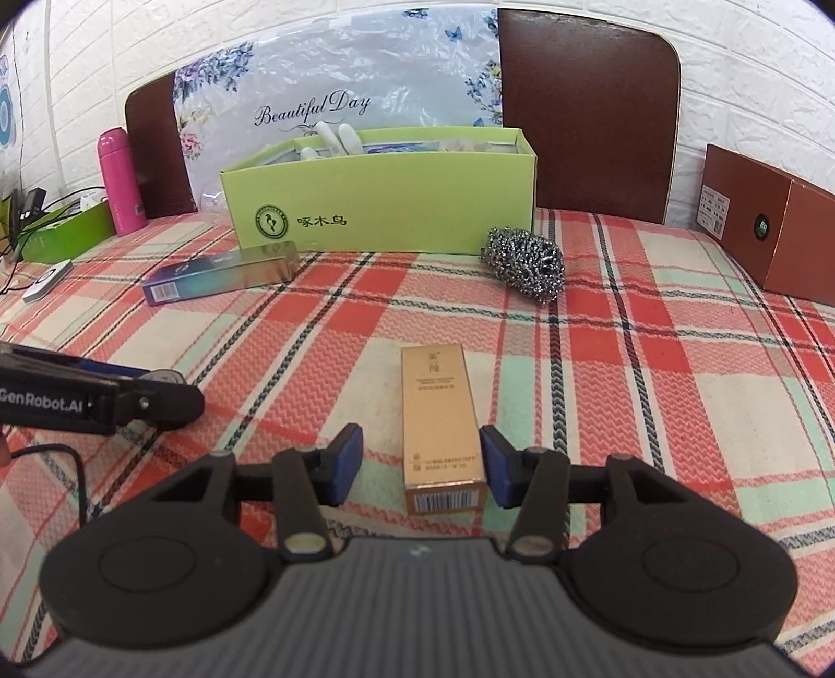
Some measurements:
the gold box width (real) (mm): 27
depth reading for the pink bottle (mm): 473
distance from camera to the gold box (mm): 138
